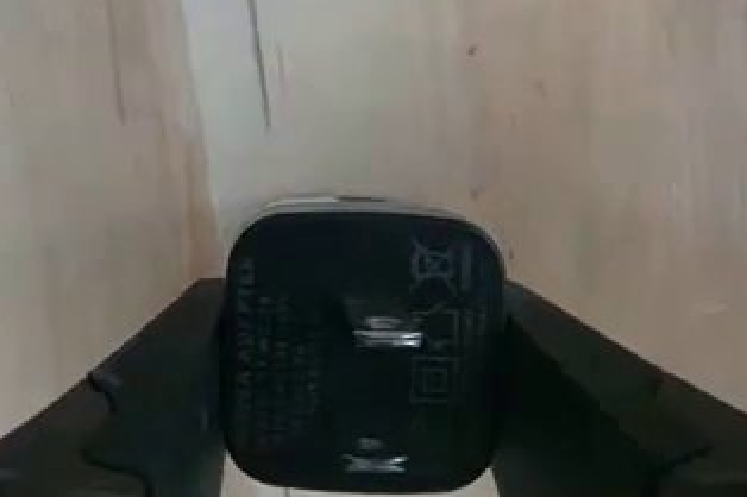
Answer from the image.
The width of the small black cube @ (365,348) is 32 millimetres.
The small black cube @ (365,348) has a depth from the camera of 87 millimetres.
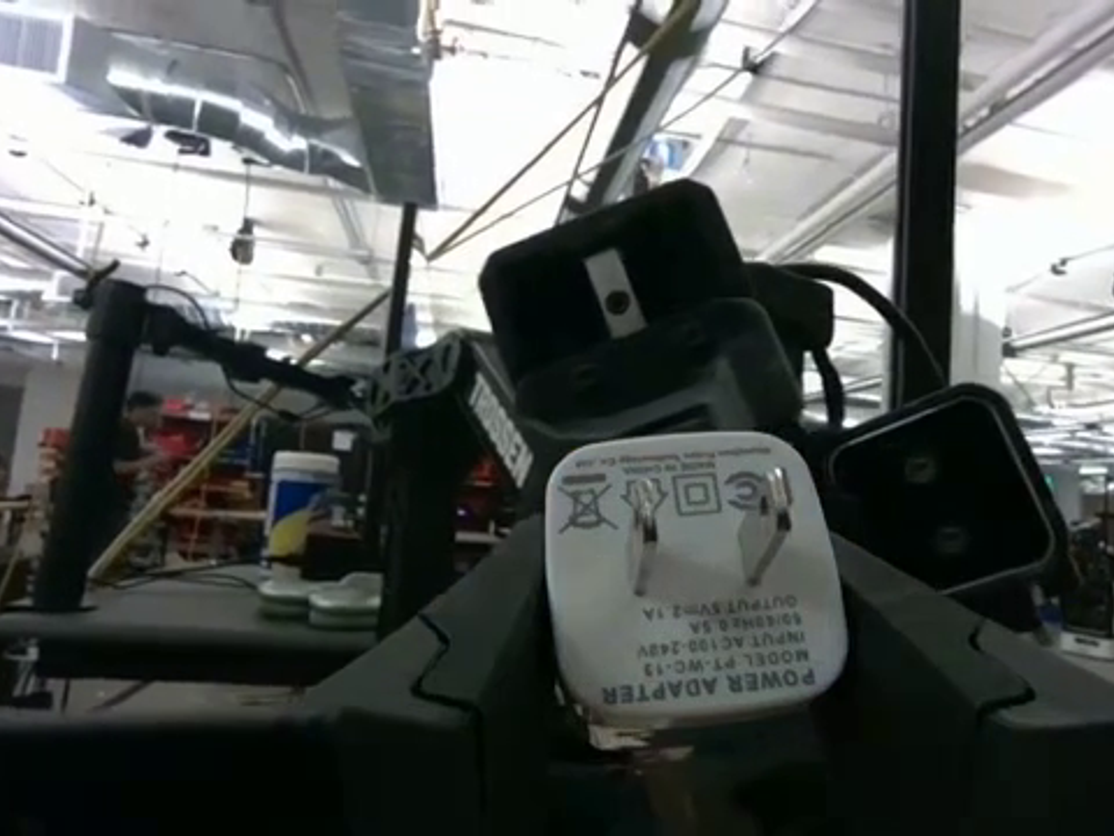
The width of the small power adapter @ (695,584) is 33 millimetres.
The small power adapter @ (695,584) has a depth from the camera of 85 millimetres.
